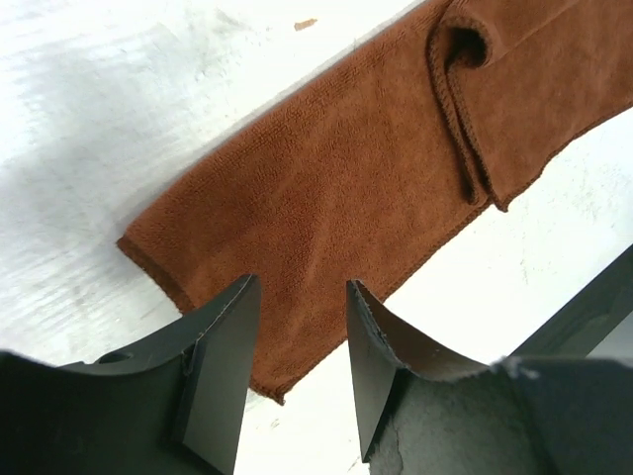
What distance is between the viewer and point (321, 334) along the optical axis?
0.240 meters

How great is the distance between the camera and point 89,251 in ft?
0.539

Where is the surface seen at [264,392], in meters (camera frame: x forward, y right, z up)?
(0.235, -0.030, -0.091)

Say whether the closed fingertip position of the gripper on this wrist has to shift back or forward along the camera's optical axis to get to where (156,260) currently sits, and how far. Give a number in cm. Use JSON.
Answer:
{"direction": "forward", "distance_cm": 2.0}

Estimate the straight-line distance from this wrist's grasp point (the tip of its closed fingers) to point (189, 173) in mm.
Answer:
71

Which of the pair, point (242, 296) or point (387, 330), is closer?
point (387, 330)

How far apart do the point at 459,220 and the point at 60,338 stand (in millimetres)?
243

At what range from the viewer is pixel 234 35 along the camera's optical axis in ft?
0.539

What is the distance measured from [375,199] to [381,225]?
1.8 centimetres

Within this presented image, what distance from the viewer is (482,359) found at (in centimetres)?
37.0

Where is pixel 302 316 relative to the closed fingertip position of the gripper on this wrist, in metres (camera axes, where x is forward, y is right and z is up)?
(0.077, -0.002, -0.026)

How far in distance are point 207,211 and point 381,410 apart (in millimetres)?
131

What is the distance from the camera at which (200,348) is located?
0.081 m

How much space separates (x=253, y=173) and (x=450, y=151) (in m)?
0.133

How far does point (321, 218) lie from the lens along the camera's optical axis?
210 millimetres

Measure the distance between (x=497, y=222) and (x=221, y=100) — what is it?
9.30 inches

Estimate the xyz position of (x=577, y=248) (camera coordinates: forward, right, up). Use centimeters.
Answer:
(39.3, 26.8, -0.7)

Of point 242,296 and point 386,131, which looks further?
point 386,131

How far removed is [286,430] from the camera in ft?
0.868

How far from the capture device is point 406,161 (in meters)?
0.228

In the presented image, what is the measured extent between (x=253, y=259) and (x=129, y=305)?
2.44 inches

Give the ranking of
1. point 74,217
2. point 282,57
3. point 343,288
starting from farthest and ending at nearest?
1. point 343,288
2. point 282,57
3. point 74,217

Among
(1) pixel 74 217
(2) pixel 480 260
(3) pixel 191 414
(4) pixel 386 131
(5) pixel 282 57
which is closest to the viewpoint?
(3) pixel 191 414

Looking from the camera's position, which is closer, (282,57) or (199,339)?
(199,339)

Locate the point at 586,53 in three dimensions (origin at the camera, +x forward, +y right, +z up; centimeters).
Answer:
(26.9, 19.0, 13.2)

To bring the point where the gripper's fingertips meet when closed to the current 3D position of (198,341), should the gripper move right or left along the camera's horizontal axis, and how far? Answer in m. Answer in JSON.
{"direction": "left", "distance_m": 0.020}

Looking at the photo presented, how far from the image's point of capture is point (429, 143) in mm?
233
